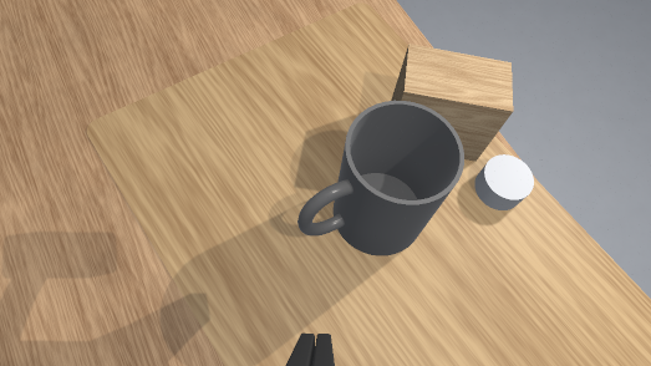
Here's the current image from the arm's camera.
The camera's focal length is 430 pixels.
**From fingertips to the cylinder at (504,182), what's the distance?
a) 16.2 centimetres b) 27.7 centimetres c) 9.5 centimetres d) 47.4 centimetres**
b

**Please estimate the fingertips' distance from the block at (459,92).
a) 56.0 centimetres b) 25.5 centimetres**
b

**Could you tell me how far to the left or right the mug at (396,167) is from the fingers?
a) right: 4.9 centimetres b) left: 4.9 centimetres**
a

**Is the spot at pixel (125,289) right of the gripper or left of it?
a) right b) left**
b

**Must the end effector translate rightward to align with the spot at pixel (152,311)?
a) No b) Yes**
a

